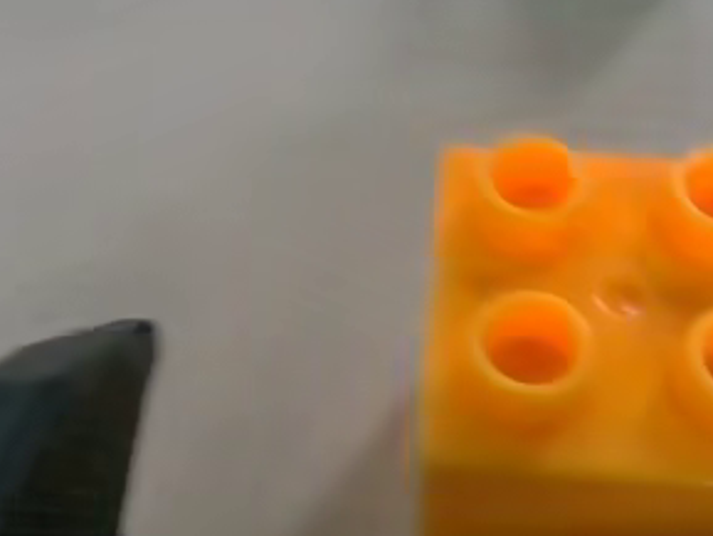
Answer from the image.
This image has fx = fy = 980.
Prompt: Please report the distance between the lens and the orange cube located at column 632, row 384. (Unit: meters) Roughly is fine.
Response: approx. 0.08 meters

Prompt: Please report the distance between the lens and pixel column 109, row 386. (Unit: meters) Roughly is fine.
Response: approx. 0.09 meters

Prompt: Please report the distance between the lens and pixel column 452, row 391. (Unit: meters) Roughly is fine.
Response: approx. 0.08 meters

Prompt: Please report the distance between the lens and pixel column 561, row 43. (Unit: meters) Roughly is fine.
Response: approx. 0.15 meters

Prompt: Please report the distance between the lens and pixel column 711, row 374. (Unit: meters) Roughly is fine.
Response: approx. 0.08 meters

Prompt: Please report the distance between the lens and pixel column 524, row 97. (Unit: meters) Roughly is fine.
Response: approx. 0.14 meters

